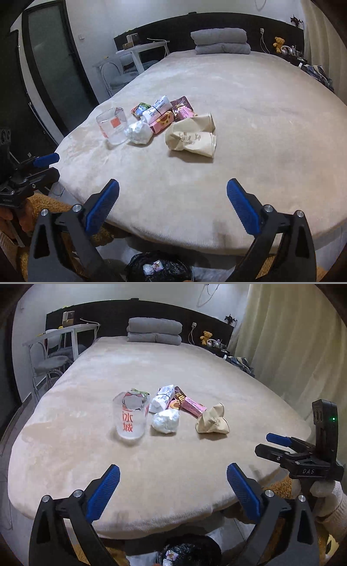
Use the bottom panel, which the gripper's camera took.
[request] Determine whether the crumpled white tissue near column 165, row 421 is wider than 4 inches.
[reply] no
